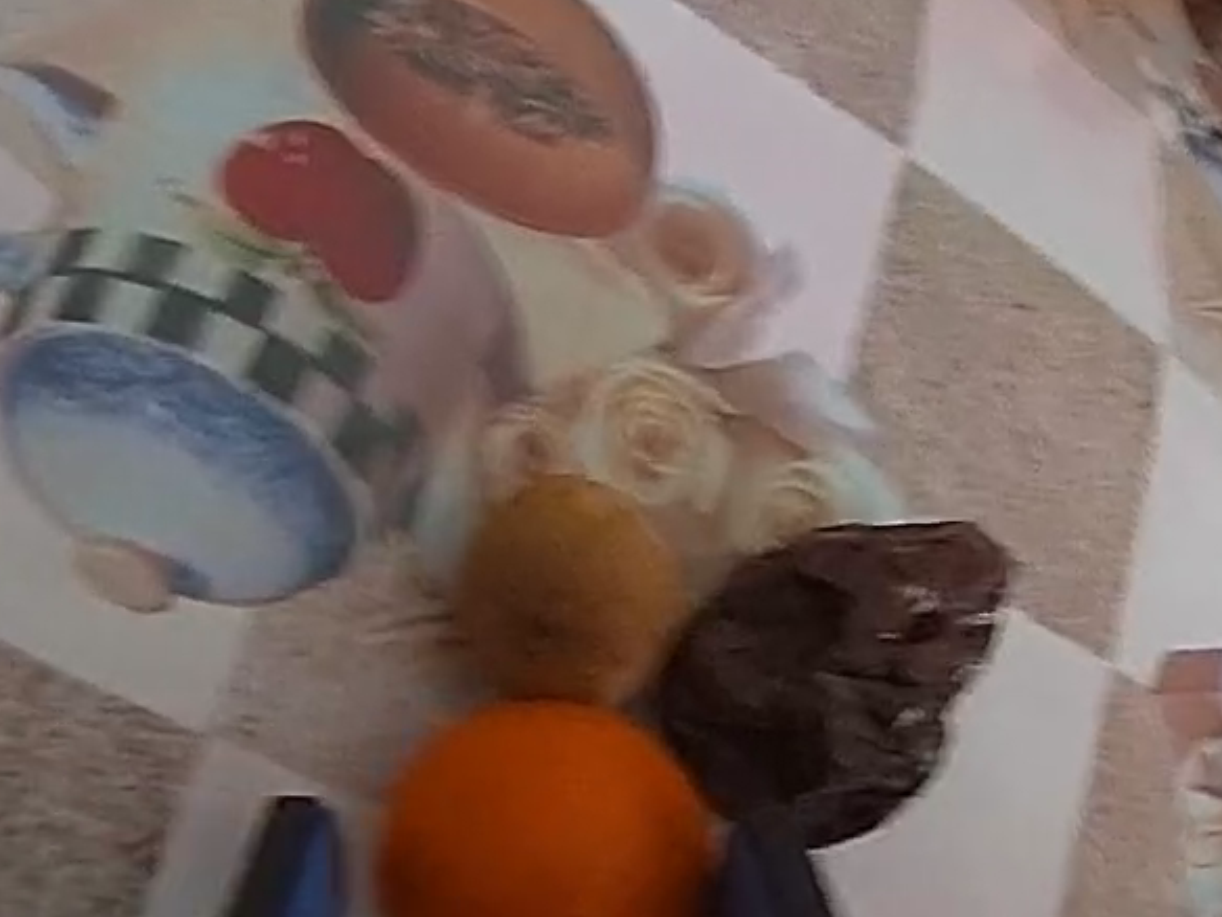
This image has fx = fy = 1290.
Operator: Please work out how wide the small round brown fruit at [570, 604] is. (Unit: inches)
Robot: around 0.9 in
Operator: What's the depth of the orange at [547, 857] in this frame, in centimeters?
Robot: around 11.3 cm
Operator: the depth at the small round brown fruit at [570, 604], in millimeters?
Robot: around 132 mm
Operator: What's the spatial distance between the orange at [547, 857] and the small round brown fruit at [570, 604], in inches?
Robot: around 1.1 in
